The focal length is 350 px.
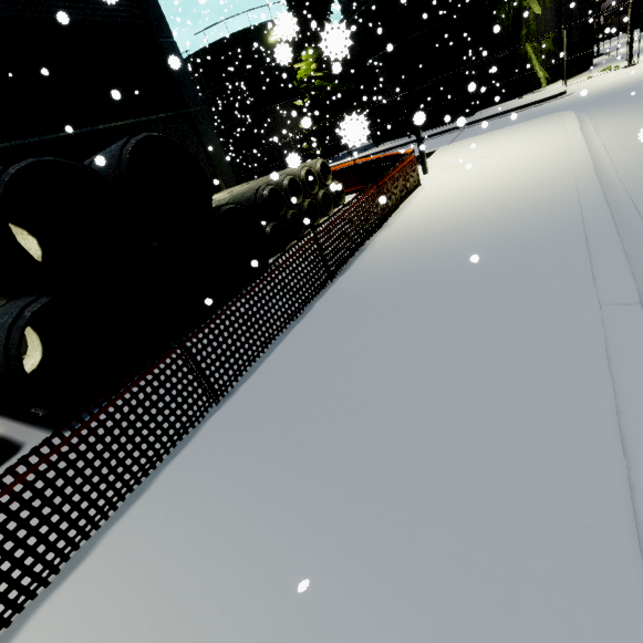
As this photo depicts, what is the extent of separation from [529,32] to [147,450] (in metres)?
32.6

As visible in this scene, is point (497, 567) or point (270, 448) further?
point (270, 448)

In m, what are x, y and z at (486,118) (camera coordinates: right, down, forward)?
(10.12, -12.35, 21.78)

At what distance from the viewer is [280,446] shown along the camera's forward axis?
11.6 ft

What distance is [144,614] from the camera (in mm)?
2528

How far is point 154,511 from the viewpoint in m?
3.35

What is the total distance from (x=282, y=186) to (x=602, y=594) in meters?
11.2

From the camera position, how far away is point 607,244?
4.59m

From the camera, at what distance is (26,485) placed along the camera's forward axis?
2925mm

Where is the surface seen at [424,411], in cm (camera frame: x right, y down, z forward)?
(96, 84, 325)

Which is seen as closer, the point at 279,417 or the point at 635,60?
the point at 279,417

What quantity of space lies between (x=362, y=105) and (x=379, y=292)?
32.5 m

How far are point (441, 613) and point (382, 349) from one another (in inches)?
108

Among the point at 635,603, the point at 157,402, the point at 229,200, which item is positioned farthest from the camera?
the point at 229,200

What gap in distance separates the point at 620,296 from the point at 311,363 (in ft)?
11.5

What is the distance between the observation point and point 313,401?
3950mm

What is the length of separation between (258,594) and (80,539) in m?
2.02

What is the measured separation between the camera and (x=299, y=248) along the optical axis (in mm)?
6113

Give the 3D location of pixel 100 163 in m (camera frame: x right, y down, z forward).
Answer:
(-3.59, -2.56, 5.95)

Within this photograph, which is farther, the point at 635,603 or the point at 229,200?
the point at 229,200

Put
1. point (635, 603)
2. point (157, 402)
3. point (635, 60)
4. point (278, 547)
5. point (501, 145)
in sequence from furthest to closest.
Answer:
point (635, 60), point (501, 145), point (157, 402), point (278, 547), point (635, 603)

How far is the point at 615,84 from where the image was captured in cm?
1741

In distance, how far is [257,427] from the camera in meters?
3.89
